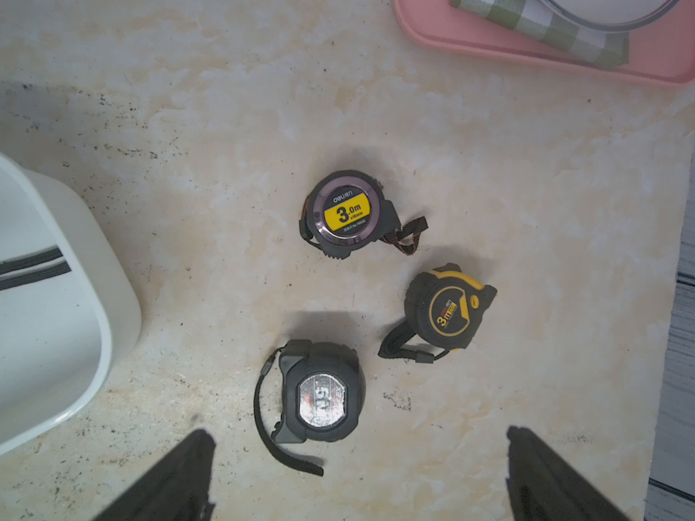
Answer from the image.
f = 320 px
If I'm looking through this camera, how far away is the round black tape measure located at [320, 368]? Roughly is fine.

0.24 metres

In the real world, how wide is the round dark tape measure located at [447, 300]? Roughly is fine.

0.06 metres

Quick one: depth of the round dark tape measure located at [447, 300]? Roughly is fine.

0.26 metres

